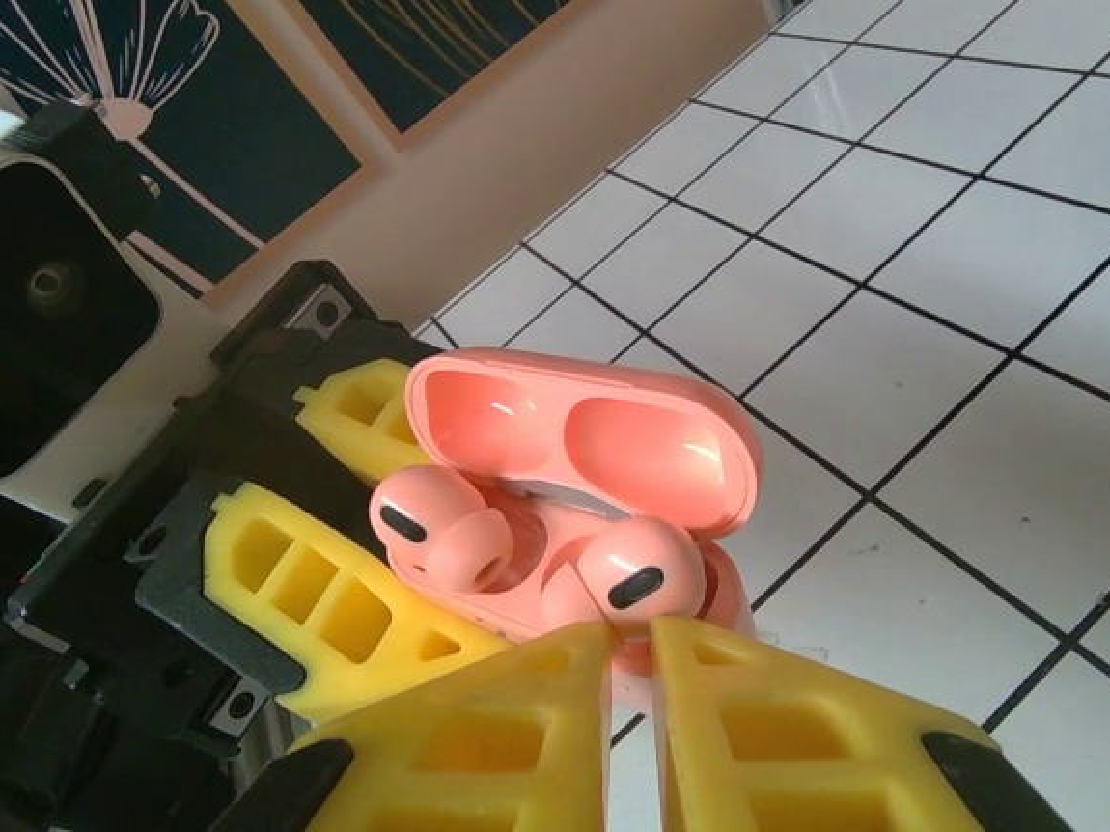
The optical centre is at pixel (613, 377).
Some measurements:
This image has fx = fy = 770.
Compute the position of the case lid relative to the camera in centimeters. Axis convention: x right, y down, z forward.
[0.6, 0.9, 10.2]
